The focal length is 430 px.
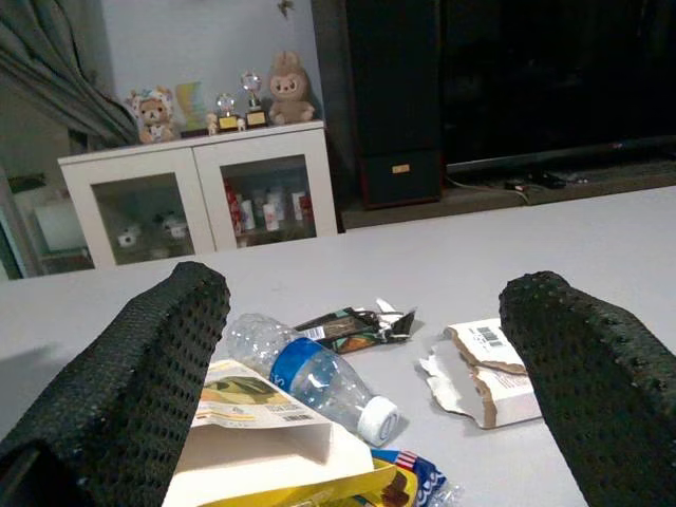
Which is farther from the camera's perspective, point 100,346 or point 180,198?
point 180,198

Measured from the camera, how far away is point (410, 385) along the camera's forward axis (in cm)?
33.7

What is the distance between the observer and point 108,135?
1389 millimetres

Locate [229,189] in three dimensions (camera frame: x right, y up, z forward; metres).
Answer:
(-0.299, 0.162, 1.170)

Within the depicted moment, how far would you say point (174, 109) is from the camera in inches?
52.96

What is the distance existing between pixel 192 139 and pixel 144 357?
3.810 ft

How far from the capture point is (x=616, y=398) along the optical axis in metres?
0.067

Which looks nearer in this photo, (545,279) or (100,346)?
(100,346)

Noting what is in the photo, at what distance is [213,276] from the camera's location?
0.090 m

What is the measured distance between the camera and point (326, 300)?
496 millimetres

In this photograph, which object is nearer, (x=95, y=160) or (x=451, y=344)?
(x=451, y=344)

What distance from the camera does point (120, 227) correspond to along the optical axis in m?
1.194

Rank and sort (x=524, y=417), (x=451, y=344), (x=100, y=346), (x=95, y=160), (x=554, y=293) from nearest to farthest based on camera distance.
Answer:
(x=100, y=346) < (x=554, y=293) < (x=524, y=417) < (x=451, y=344) < (x=95, y=160)

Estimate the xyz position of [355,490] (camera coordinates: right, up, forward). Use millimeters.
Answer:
(7, -107, 189)

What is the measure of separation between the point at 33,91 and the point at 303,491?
1.596 meters

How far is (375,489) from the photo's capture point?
0.648ft

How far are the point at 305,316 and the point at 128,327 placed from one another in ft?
1.328

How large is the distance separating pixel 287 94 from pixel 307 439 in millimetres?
1276

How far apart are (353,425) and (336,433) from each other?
0.193ft

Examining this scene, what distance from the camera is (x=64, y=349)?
1.539 feet

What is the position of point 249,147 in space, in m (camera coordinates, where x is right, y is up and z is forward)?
(-0.234, 0.265, 1.120)

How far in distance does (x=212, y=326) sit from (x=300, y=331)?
29.4 cm

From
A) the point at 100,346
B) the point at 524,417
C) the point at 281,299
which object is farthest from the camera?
the point at 281,299
